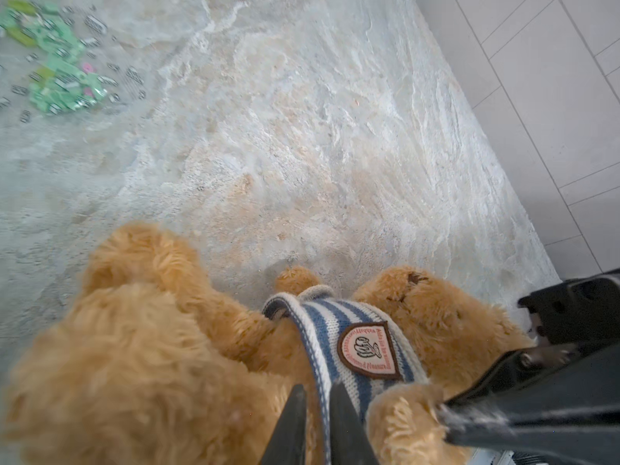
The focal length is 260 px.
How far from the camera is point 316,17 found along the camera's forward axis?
412mm

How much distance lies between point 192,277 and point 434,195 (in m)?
0.372

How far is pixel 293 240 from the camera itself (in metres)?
0.267

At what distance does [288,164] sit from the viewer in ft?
0.971

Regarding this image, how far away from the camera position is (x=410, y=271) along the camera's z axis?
0.631 feet

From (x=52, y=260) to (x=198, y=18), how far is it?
0.909ft

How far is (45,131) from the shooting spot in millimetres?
205

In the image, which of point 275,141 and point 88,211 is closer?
point 88,211

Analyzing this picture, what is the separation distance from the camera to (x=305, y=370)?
13.2 centimetres

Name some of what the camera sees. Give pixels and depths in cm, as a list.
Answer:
- shield-shaped badge (369, 350): 14.3 cm

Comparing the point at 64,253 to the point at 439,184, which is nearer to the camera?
the point at 64,253

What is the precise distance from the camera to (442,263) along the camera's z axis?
35.9cm

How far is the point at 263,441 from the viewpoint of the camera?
102 millimetres

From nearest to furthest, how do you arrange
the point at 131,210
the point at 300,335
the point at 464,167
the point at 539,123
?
the point at 300,335 → the point at 131,210 → the point at 464,167 → the point at 539,123

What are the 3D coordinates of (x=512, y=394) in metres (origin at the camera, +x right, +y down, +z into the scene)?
(0.079, 0.059, 0.096)

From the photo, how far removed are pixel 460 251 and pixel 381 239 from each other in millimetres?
157

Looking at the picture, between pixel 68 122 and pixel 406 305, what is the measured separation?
288 mm

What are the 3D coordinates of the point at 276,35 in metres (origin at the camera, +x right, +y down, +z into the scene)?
(-0.043, -0.241, 0.358)
